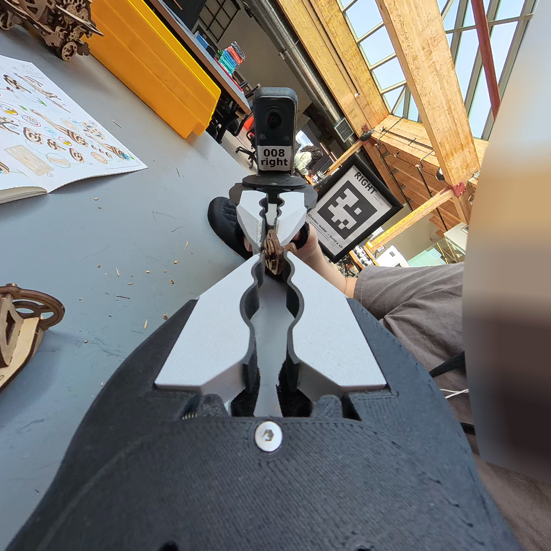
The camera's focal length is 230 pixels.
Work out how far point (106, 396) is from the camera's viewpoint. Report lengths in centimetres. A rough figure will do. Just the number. 6
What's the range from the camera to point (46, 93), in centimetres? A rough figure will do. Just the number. 24
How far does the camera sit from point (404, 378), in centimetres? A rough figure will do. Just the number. 7
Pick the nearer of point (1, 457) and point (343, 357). point (343, 357)
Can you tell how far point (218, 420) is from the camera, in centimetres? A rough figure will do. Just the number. 5
